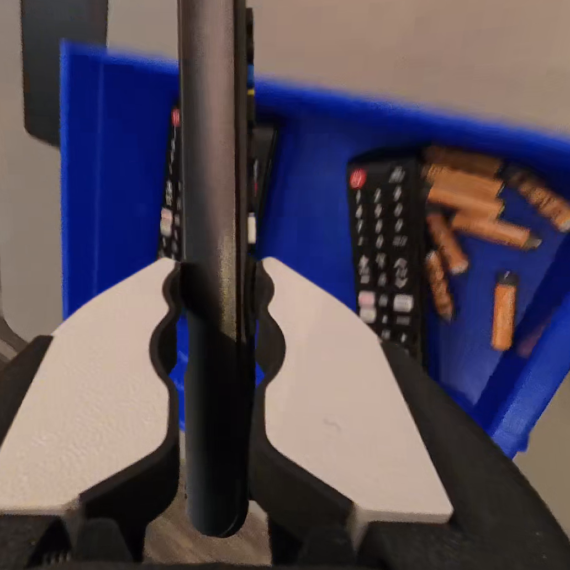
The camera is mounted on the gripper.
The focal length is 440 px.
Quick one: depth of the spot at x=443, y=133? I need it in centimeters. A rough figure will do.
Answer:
21
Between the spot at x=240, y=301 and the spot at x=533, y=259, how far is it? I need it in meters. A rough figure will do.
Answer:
0.20
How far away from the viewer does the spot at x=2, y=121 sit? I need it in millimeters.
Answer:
445
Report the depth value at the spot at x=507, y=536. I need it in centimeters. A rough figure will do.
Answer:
7
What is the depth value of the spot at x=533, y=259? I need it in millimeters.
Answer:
260
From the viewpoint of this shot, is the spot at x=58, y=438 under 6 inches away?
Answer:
yes
